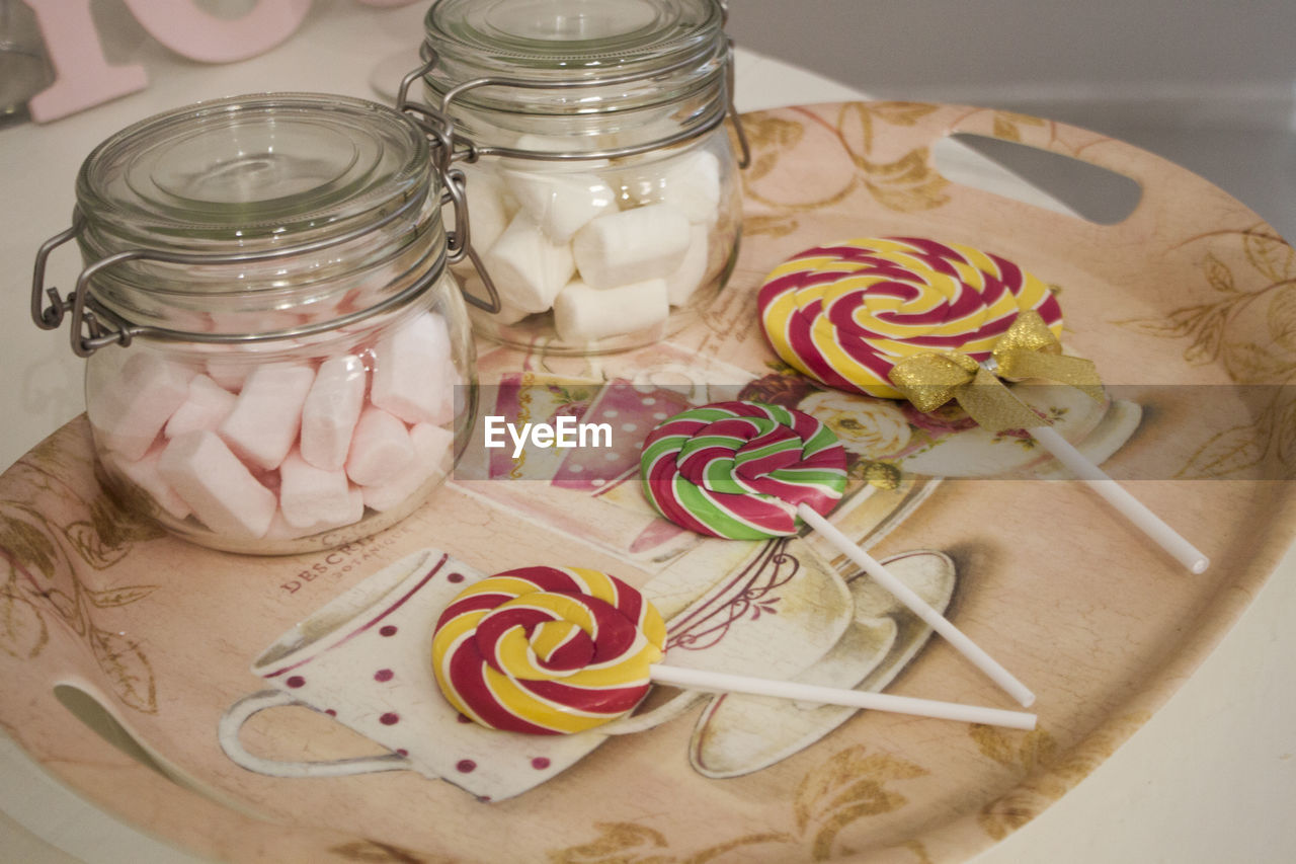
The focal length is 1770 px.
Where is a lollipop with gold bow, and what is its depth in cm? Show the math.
Location: (940, 342)
Edge pixels: (788, 261), (1208, 560)
Apparent span = √((1208 - 788)² + (560 - 261)²) = 516 px
Actual span ≈ 15.2 cm
Depth = focal length × actual span / apparent span = 1770 × 15.2 / 516 = 52.1 cm
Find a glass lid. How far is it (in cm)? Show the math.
Location: (253, 171)
Edge pixels: (77, 192), (426, 151)
Apparent span = √((426 - 77)² + (192 - 151)²) = 351 px
Actual span ≈ 8.5 cm
Depth = focal length × actual span / apparent span = 1770 × 8.5 / 351 = 42.9 cm
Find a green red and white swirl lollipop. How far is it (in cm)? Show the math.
Location: (773, 494)
Edge pixels: (664, 420), (1033, 697)
Apparent span = √((1033 - 664)² + (697 - 420)²) = 461 px
Actual span ≈ 12.1 cm
Depth = focal length × actual span / apparent span = 1770 × 12.1 / 461 = 46.5 cm
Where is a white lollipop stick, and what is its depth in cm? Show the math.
Location: (837, 697)
Edge pixels: (648, 674), (1035, 720)
Apparent span = √((1035 - 648)² + (720 - 674)²) = 390 px
Actual span ≈ 9.0 cm
Depth = focal length × actual span / apparent span = 1770 × 9.0 / 390 = 40.8 cm
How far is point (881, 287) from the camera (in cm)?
53.5
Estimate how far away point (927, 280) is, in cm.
54.2
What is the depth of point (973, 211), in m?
0.61
